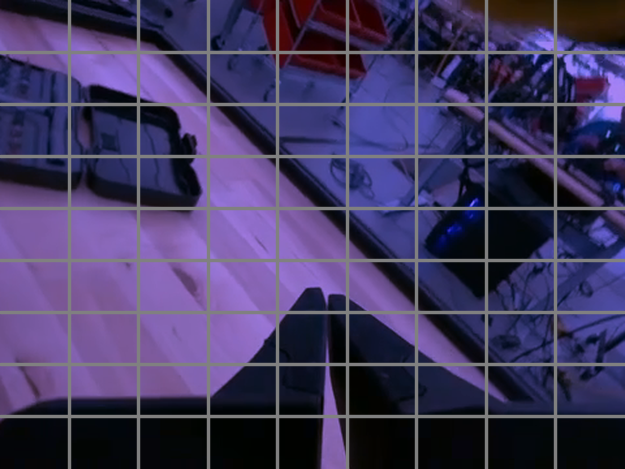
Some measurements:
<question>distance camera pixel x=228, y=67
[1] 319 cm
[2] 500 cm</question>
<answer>[1]</answer>
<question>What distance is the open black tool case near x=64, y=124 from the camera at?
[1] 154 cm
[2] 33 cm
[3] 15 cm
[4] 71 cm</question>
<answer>[2]</answer>
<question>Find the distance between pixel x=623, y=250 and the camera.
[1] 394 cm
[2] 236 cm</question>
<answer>[2]</answer>
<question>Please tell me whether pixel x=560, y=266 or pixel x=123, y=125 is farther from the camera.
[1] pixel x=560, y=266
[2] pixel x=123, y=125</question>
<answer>[1]</answer>
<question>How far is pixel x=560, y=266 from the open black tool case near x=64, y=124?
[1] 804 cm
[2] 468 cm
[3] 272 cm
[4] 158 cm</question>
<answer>[3]</answer>
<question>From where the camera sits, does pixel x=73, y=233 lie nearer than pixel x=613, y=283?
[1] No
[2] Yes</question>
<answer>[2]</answer>
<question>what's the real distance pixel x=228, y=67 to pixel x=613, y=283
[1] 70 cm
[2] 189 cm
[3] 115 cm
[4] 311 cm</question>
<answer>[4]</answer>
